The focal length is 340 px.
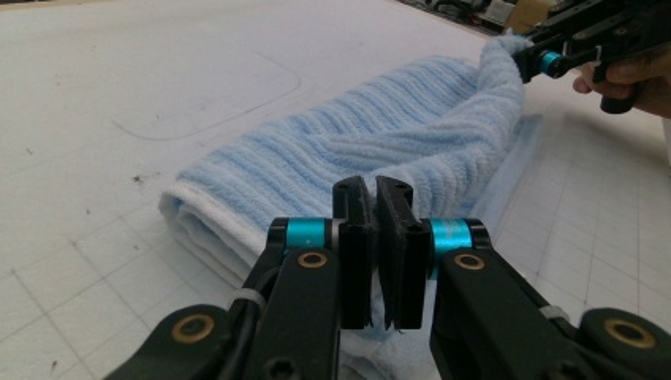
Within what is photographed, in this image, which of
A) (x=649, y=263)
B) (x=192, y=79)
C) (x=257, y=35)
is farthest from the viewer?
(x=257, y=35)

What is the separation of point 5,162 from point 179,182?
0.103 m

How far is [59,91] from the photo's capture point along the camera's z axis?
215 mm

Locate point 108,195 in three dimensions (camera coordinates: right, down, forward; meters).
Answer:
(-0.108, 0.003, 0.162)

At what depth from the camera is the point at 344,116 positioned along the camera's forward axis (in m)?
0.218

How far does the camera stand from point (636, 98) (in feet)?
0.935

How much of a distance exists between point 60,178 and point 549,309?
0.202 m

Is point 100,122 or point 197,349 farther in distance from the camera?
point 100,122

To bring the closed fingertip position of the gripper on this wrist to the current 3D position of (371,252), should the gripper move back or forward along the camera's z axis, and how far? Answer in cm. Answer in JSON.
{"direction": "back", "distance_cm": 3.4}

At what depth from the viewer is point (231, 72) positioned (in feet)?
0.903

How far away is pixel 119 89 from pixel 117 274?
0.492 ft

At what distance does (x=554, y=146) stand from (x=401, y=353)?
9.76 inches

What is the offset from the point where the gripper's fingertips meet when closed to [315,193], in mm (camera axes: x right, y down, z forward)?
(-19, -6, 54)

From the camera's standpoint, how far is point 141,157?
185mm

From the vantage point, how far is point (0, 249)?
0.133 meters

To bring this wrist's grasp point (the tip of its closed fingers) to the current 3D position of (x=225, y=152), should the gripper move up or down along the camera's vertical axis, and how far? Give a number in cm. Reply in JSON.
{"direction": "up", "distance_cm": 2.5}

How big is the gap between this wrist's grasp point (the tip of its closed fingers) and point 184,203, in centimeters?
6.9

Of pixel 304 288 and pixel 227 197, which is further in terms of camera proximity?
pixel 227 197

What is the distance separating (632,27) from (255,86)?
269mm

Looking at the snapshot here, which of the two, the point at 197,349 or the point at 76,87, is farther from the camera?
the point at 76,87

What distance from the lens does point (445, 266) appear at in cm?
7.0

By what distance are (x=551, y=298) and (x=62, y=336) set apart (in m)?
0.204

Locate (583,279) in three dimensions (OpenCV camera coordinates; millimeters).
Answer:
(131, 47, 180)

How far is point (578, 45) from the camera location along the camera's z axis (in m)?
0.246

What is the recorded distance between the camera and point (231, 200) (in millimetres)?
133

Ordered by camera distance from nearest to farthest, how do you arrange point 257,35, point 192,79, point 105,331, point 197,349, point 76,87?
point 197,349 < point 105,331 < point 76,87 < point 192,79 < point 257,35

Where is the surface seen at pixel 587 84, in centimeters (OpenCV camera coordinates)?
(21.9, -9.2, 29.6)
